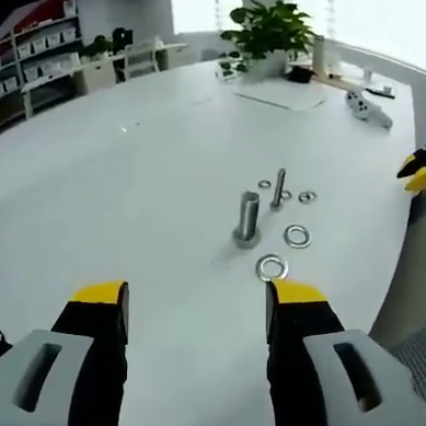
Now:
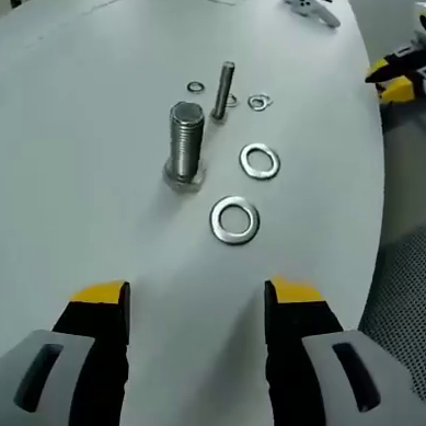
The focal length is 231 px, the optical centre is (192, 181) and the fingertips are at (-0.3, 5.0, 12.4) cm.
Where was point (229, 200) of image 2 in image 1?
[271, 256]
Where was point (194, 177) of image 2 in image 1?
[251, 239]
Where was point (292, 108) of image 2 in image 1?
[333, 203]
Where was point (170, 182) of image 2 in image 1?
[236, 240]
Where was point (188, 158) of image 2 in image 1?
[249, 223]
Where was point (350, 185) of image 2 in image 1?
[367, 259]
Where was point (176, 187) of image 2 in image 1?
[239, 244]
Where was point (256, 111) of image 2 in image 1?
[304, 203]
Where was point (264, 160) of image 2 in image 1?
[301, 236]
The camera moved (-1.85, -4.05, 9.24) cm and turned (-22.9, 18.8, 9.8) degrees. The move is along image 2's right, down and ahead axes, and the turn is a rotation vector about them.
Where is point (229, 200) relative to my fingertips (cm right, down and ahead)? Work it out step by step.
In image 1: (271, 256)
Lens distortion: too large to triangulate
Estimated depth ~ 16.8 cm
Right of the camera = (x - centre x) * depth / focal length = (229 - 192) * 16.8 / 231 = 2.7 cm
Down from the camera = (y - centre y) * depth / focal length = (200 - 181) * 16.8 / 231 = 1.4 cm
From the fingertips = (right, down, depth) - fingertips = (2.7, 1.4, 16.8) - (-0.3, 5.0, 12.4) = (3.0, -3.6, 4.4) cm
Would closing now pinch that exact spot? no
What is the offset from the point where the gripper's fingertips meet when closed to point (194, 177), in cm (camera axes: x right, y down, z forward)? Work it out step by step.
In image 1: (251, 239)
Lens distortion: small
Corrected for the turn = (251, 239) rotated by (22.9, -18.8, -9.8) degrees = (174, 141)
Parallax in y = 141 - 177 = -36 px
Pixels from centre = 141 - 181 = -40 px
Depth = (focal length * move down - pixels from centre * move ahead) / parallax = (231 * (-4.05) - (-40) * 9.24) / (-36) = (-935.55 - (-369.6)) / (-36) = -565.95 / (-36) = 15.7 cm
Right of the camera = (x - centre x) * depth / focal length = (194 - 192) * 15.7 / 231 = 0.1 cm
Down from the camera = (y - centre y) * depth / focal length = (177 - 181) * 15.7 / 231 = -0.3 cm
From the fingertips = (right, down, depth) - fingertips = (0.1, -0.3, 15.7) - (-0.3, 5.0, 12.4) = (0.4, -5.3, 3.3) cm
Would closing now pinch that exact spot? no
